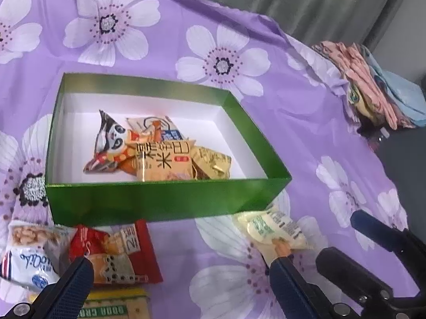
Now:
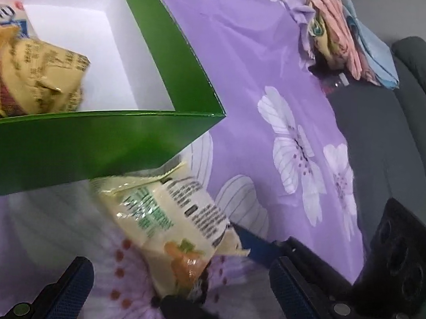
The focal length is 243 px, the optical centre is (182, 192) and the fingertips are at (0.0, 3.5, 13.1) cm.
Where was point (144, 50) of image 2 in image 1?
[245, 146]
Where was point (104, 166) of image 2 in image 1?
[238, 208]
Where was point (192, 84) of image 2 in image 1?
[273, 162]
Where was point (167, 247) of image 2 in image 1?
[272, 240]
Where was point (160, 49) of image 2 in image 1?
[254, 146]
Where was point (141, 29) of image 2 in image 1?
[240, 132]
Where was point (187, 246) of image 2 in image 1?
[281, 239]
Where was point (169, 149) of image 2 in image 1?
[267, 199]
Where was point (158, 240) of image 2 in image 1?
[268, 238]
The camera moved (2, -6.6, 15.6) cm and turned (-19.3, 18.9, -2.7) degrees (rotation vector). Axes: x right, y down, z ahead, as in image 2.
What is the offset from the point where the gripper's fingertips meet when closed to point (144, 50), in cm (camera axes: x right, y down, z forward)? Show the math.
Same point in image 1: (245, 146)
Lens distortion: too large to triangulate
Depth ≈ 16.6 cm
Right of the camera ≈ -3.0 cm
Down from the camera ≈ -11.2 cm
From the fingertips = (right, down, depth) − fingertips = (-3.0, -11.2, 16.6) − (0.0, 3.5, 13.1) = (-3.0, -14.7, 3.5) cm
Would closing now pinch that exact spot? no
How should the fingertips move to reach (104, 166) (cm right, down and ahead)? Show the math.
Same point in image 1: (238, 208)
Lens distortion: too large to triangulate
Depth ≈ 13.2 cm
Right of the camera ≈ -4.4 cm
Down from the camera ≈ -1.4 cm
From the fingertips = (right, down, depth) − fingertips = (-4.4, -1.4, 13.2) − (0.0, 3.5, 13.1) = (-4.4, -4.9, 0.1) cm
Would closing now pinch that exact spot? no
